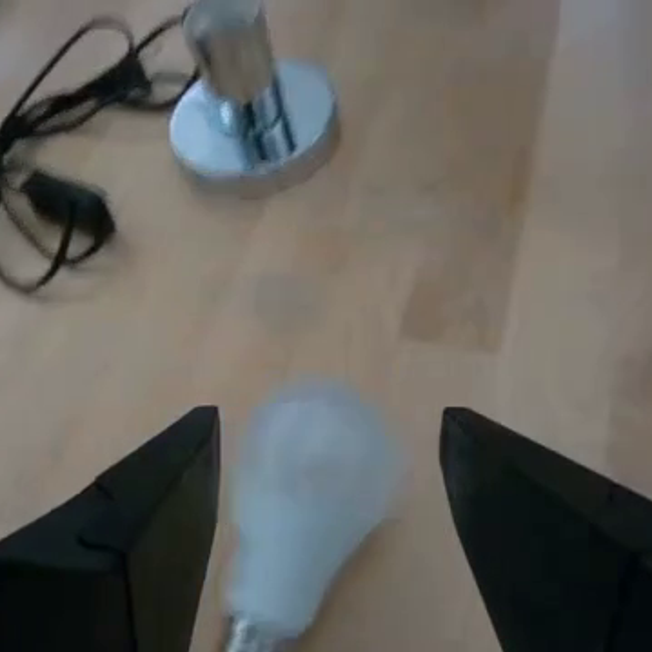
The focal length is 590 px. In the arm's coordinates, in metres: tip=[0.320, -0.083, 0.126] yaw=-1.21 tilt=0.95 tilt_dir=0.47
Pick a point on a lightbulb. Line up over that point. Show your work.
Lightbulb: pixel (315, 482)
Spot straight below the gripper: (357, 579)
Gap right in the picture ≈ -0.012 m
Gap up in the picture ≈ 0.029 m
Picture right, in the arm's axes = (cos(yaw), sin(yaw)) = (cos(-1.21), sin(-1.21)) = (0.353, -0.936)
Picture up, in the arm's axes = (-sin(yaw), cos(yaw)) = (0.936, 0.353)
Move = gap right * picture right + gap up * picture up = -0.012 * (0.353, -0.936) + 0.029 * (0.936, 0.353) = (0.023, 0.021) m
New position = tip + move = (0.320, -0.083) + (0.023, 0.021) = (0.343, -0.062) m
Distance to move = sqrt(0.023^2 + 0.021^2) = 0.031 m
Already lined up (within 0.02 m)? 0.031 >= 0.02, so no
